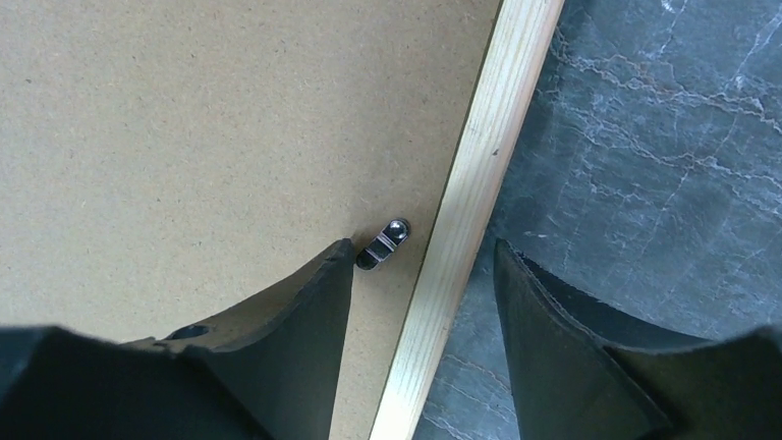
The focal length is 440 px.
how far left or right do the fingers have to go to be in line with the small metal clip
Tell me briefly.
Something like 1 cm left.

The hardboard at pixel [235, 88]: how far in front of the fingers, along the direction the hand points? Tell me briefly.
4 cm more.

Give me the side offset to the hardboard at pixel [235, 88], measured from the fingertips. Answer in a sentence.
It comes to 6 cm left.

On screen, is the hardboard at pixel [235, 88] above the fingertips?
Yes.

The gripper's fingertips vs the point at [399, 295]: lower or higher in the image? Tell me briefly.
In the image, the gripper's fingertips appear higher than the point at [399, 295].

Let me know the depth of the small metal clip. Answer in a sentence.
It's roughly 15 cm from the lens.

